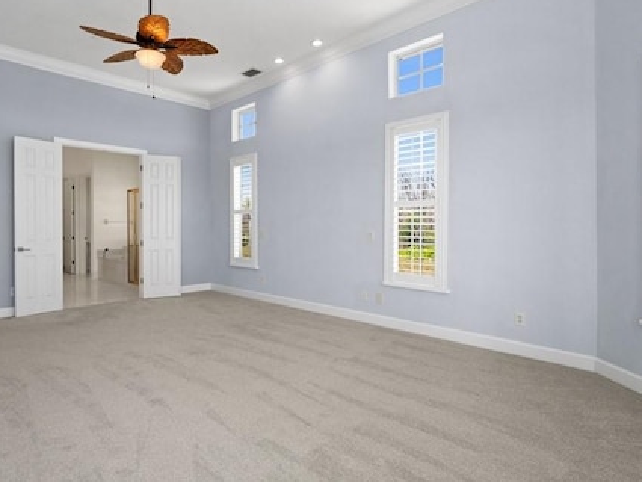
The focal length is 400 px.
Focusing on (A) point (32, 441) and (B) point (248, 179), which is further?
(B) point (248, 179)

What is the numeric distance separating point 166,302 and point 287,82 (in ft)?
12.7

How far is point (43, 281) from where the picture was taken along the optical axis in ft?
16.5

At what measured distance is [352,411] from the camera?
2.70 metres

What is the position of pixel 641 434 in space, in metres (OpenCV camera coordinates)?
(1.83, 1.12, 2.62)

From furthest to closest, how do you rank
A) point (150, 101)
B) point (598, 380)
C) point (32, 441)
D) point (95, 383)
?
point (150, 101)
point (598, 380)
point (95, 383)
point (32, 441)

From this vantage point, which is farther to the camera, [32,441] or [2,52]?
[2,52]

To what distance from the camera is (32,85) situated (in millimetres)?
4968

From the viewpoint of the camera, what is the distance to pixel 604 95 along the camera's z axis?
3472 millimetres

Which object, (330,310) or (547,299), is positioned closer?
(547,299)

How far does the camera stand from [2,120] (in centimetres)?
469

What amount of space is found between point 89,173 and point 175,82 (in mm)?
4280

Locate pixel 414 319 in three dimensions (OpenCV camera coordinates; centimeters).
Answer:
(101, 87, 467)

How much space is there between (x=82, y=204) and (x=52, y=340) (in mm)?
6526

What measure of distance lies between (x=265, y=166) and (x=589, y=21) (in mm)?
4191

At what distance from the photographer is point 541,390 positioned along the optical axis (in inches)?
126

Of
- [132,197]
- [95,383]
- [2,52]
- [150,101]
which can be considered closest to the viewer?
[95,383]

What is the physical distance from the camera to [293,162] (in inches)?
231

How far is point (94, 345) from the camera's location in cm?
381

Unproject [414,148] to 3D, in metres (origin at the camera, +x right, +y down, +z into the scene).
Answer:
(1.02, -1.05, 4.63)

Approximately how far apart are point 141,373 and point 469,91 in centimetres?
407

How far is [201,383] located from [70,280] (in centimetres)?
698

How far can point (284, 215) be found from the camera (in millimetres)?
6046
